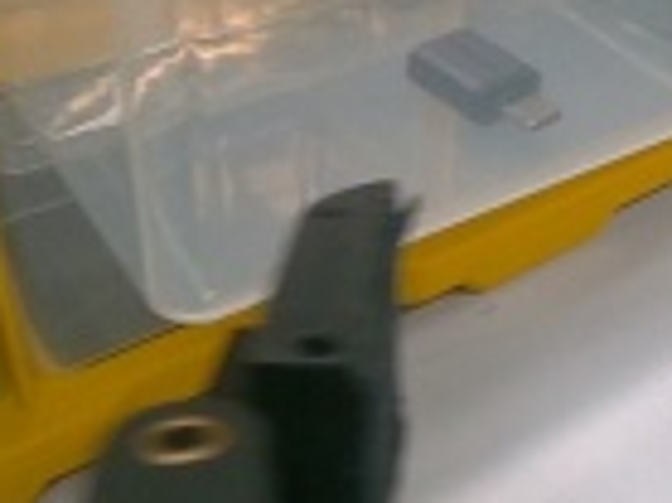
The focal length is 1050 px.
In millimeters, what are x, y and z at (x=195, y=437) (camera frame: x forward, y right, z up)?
(73, -9, -13)

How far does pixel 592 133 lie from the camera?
0.161 meters

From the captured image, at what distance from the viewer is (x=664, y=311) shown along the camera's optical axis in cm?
31.0

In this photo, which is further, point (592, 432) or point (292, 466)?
point (592, 432)

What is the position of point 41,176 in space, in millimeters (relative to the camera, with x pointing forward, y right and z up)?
(226, -61, 16)

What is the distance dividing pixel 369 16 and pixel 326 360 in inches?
2.39

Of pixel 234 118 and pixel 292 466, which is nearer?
pixel 292 466

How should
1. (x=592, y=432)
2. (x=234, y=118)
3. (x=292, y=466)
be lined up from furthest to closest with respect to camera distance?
1. (x=592, y=432)
2. (x=234, y=118)
3. (x=292, y=466)

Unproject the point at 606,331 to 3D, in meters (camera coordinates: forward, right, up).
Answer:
(0.303, 0.080, -0.023)

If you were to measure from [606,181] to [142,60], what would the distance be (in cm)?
23.4

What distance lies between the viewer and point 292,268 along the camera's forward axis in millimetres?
90

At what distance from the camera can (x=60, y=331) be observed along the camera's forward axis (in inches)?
9.87

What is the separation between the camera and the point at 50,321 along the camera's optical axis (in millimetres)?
247

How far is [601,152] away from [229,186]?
0.066 metres

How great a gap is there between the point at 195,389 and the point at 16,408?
4.3 centimetres

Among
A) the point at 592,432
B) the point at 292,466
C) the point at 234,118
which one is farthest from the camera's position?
the point at 592,432

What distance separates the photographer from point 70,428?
9.88 inches

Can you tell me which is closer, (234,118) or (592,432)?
(234,118)

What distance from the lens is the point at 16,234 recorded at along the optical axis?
22.8 centimetres

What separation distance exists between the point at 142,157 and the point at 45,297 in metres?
0.130

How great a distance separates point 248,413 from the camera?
75 mm

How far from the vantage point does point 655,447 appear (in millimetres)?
270
